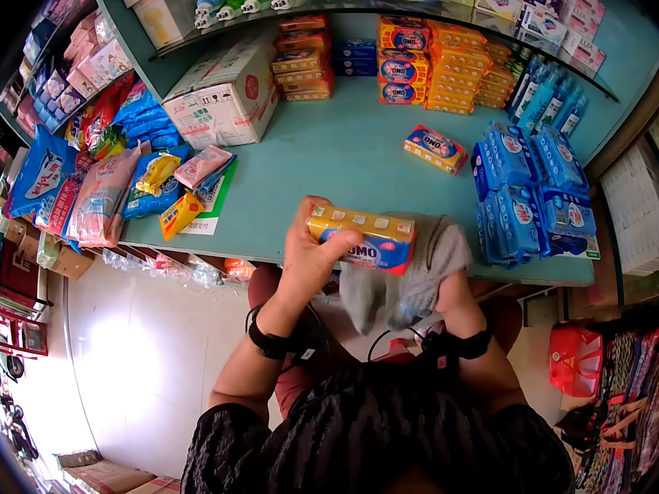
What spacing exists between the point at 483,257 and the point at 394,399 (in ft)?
0.872

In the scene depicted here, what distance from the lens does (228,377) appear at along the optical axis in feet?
0.979

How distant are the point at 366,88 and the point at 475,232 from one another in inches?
17.75

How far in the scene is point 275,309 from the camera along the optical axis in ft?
0.941

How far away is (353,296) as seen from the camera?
1.334 feet

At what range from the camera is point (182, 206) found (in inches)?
17.85

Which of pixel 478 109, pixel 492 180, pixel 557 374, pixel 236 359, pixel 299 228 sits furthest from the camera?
pixel 557 374

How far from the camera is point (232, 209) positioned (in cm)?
47.6

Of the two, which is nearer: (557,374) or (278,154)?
(278,154)

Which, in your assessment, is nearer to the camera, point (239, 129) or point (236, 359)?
point (236, 359)

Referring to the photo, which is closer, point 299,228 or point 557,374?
point 299,228

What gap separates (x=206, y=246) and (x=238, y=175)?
16.3 cm

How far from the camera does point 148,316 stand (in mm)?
1363

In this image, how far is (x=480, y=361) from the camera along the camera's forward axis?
0.921 ft

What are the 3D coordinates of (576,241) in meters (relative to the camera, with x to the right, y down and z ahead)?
(0.424, -0.014, 0.278)

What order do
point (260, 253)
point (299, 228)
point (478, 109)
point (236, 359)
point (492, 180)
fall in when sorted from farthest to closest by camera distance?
point (478, 109)
point (260, 253)
point (492, 180)
point (236, 359)
point (299, 228)

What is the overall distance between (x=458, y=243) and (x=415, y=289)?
0.088m

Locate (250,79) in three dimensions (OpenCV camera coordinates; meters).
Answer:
(-0.162, -0.337, 0.411)

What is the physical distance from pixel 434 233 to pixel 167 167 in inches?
21.79

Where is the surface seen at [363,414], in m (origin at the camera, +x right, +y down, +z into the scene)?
(0.035, 0.183, 0.231)

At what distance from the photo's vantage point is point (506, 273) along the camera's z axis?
0.364 metres

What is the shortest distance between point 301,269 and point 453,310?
193mm

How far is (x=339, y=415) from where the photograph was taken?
0.745 feet
